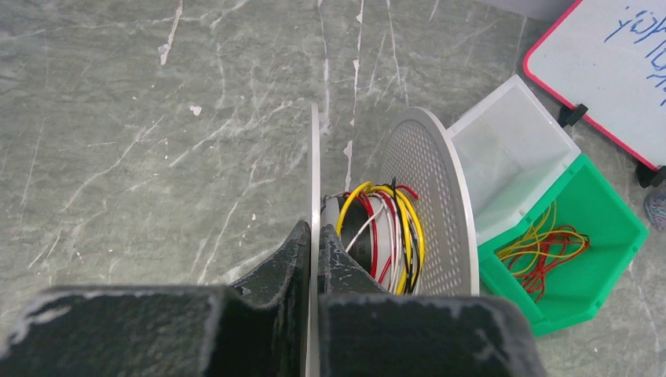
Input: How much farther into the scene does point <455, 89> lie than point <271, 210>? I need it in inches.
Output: 4.0 inches.
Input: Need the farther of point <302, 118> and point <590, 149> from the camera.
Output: Point <590, 149>.
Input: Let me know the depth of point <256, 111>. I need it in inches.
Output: 15.4 inches.
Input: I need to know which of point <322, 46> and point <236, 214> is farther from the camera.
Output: Point <322, 46>.
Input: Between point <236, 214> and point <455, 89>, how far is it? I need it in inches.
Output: 13.2 inches.
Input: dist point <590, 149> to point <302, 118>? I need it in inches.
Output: 17.2 inches.
